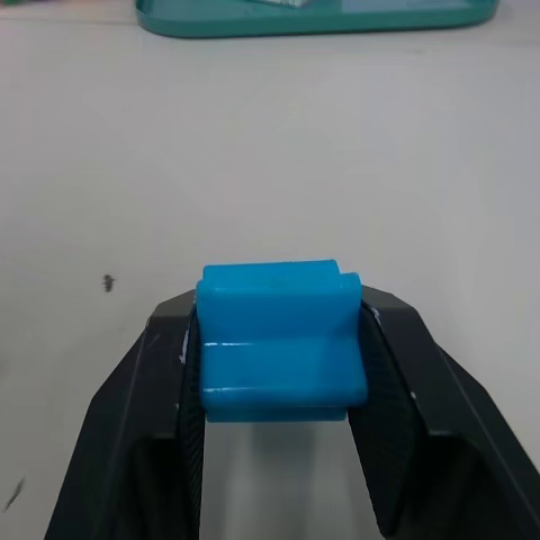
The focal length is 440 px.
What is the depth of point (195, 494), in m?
0.067
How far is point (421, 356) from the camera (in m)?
0.066
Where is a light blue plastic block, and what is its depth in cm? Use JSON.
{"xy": [277, 321], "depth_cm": 7.8}
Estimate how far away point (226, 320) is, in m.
0.079
